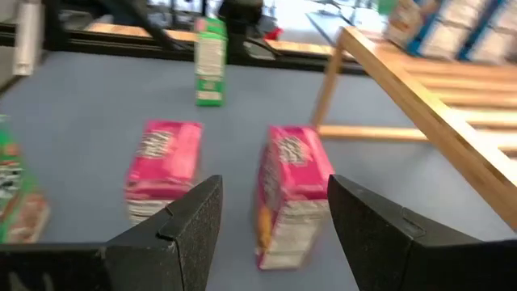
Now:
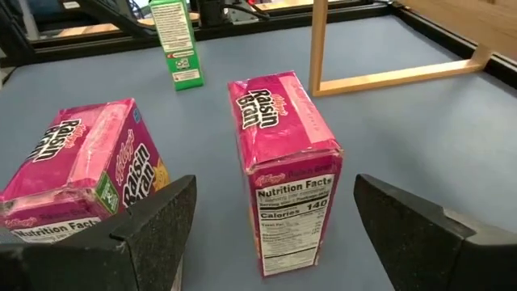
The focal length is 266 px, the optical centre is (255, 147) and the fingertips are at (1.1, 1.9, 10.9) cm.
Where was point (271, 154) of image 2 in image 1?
[300, 182]
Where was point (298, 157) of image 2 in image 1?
[314, 186]
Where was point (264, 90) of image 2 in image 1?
[295, 138]
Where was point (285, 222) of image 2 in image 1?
[292, 227]
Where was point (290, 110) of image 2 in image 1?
[311, 156]
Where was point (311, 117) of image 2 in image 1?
[325, 163]
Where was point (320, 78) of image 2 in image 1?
[320, 122]
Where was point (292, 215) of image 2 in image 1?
[298, 222]
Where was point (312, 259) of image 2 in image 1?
[297, 261]
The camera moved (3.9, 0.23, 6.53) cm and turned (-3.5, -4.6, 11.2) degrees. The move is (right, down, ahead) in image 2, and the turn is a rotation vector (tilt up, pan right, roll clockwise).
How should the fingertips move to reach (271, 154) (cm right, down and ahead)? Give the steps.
Same point in image 1: (300, 182)
Lens distortion: small
With the camera's turn undone = (300, 182) rotated by (3.5, 4.6, -11.2) degrees = (326, 155)
Disparity in x = 326 − 271 = 55 px
Pixels from centre = 326 − 255 = 71 px
Depth = (focal length × move right − pixels from centre × move ahead) / disparity = (266 × 3.9 − 71 × 6.53) / 55 = (1037.4 − 463.63) / 55 = 573.77 / 55 = 10.4 cm
Right of the camera = (x − centre x) × depth / focal length = (271 − 255) × 10.4 / 266 = 0.6 cm
Down from the camera = (y − centre y) × depth / focal length = (154 − 147) × 10.4 / 266 = 0.3 cm
Offset = (right, down, depth) − fingertips = (0.6, 0.3, 10.4) − (1.1, 1.9, 10.9) = (-0.5, -1.6, -0.5) cm
If I closed now, would that point be between the fingertips? maybe
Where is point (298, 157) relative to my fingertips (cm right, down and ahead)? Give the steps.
Same point in image 1: (314, 186)
Lens distortion: small
With the camera's turn undone = (314, 186) rotated by (3.5, 4.6, -11.2) degrees = (341, 156)
Disparity in x = 341 − 298 = 43 px
Pixels from centre = 341 − 255 = 86 px
Depth = (focal length × move right − pixels from centre × move ahead) / disparity = (266 × 3.9 − 86 × 6.53) / 43 = (1037.4 − 561.58) / 43 = 475.82 / 43 = 11.1 cm
Right of the camera = (x − centre x) × depth / focal length = (298 − 255) × 11.1 / 266 = 1.8 cm
Down from the camera = (y − centre y) × depth / focal length = (157 − 147) × 11.1 / 266 = 0.4 cm
Offset = (right, down, depth) − fingertips = (1.8, 0.4, 11.1) − (1.1, 1.9, 10.9) = (0.7, -1.5, 0.2) cm
If I closed now, would that point be between the fingertips? maybe
